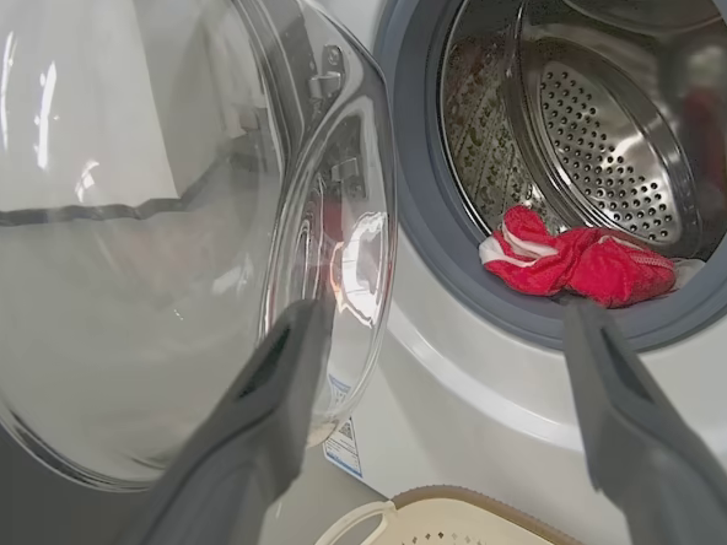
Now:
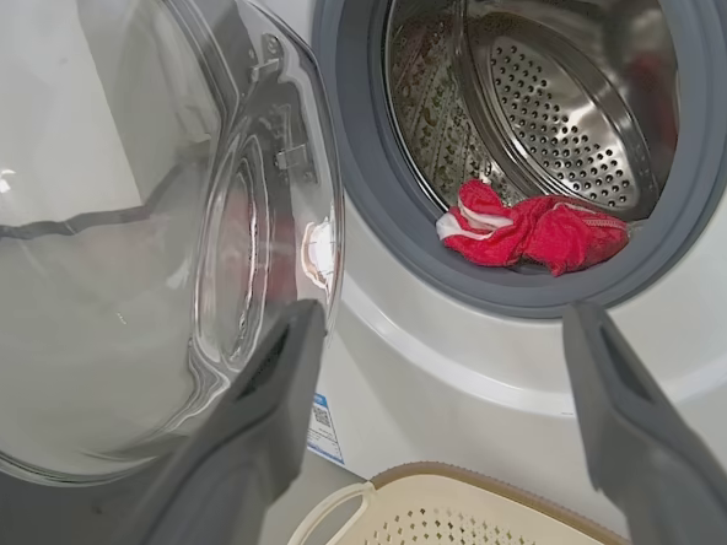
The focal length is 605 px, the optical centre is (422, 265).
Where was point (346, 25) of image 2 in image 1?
[409, 41]
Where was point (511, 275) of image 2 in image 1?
[552, 306]
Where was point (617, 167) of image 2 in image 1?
[660, 201]
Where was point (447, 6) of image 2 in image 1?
[502, 28]
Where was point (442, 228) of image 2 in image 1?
[485, 252]
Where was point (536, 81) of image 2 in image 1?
[584, 108]
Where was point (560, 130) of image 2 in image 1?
[605, 159]
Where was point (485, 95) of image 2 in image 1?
[532, 118]
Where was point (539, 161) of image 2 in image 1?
[581, 188]
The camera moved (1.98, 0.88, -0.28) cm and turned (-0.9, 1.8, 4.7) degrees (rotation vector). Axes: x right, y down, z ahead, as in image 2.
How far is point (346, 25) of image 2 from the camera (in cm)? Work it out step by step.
In image 1: (409, 41)
Lens distortion: small
With the camera's turn undone = (409, 41) rotated by (0.9, -1.8, -4.7) degrees = (371, 32)
Parallax in x = 371 - 346 = 25 px
Pixels from centre = 371 - 422 = -51 px
Depth = (focal length · move right - pixels from centre · move ahead) / parallax = (605 · 1.98 - (-51) · (-0.28)) / 25 = (1197.9 - 14.28) / 25 = 1183.62 / 25 = 47.3 cm
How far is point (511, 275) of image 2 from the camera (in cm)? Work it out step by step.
In image 1: (552, 306)
Lens distortion: small
With the camera's turn undone = (552, 306) rotated by (0.9, -1.8, -4.7) degrees = (535, 286)
Parallax in x = 535 - 511 = 24 px
Pixels from centre = 535 - 422 = 113 px
Depth = (focal length · move right - pixels from centre · move ahead) / parallax = (605 · 1.98 - 113 · (-0.28)) / 24 = (1197.9 - (-31.64)) / 24 = 1229.54 / 24 = 51.2 cm
